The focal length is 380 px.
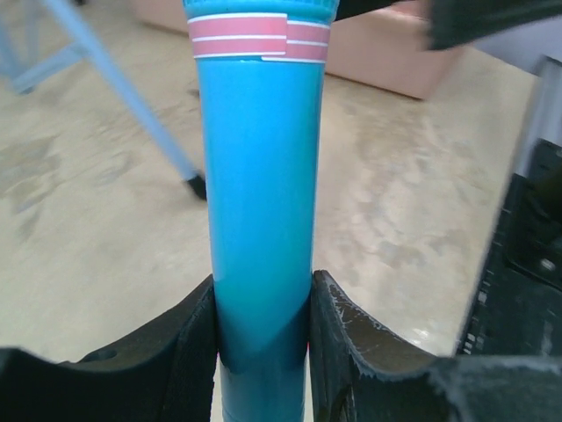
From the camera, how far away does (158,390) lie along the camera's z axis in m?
0.07

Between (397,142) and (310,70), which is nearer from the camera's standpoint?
(310,70)

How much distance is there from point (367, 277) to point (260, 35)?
291 mm

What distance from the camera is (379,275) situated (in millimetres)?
347

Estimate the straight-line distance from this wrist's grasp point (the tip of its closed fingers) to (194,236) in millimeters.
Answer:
213

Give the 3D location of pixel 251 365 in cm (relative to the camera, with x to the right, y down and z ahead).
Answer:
(-0.9, 4.8, 11.8)

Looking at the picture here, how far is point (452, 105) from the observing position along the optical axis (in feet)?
1.60

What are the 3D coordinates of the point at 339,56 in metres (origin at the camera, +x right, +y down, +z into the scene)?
(0.071, -0.186, 0.453)

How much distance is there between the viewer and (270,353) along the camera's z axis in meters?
0.12

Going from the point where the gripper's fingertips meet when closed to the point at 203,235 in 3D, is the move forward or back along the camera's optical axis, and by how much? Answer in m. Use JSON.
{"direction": "forward", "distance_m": 0.201}

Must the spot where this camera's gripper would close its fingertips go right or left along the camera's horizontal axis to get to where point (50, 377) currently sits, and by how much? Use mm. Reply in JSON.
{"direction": "left", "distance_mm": 21}

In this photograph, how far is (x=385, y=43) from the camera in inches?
16.51

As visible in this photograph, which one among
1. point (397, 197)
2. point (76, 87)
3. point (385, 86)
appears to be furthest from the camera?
point (385, 86)

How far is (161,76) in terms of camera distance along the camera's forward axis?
1.479ft

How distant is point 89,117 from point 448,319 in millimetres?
411

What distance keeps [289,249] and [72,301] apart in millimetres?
268

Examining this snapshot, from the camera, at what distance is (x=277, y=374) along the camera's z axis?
0.12 meters

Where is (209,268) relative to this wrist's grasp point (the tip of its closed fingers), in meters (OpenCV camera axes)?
(-0.059, 0.024, 0.184)

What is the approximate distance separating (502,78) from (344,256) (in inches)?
15.47

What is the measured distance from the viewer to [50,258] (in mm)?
321

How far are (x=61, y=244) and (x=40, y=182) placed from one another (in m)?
0.07

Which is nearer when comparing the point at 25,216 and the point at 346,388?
the point at 346,388

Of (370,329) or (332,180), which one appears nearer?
(370,329)

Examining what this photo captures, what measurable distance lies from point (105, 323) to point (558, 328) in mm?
391

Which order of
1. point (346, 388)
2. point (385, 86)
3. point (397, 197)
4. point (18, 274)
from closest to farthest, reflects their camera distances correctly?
point (346, 388)
point (18, 274)
point (397, 197)
point (385, 86)

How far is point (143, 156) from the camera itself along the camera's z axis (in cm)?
38.7

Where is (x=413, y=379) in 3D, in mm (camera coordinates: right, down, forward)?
(15, 18, 41)
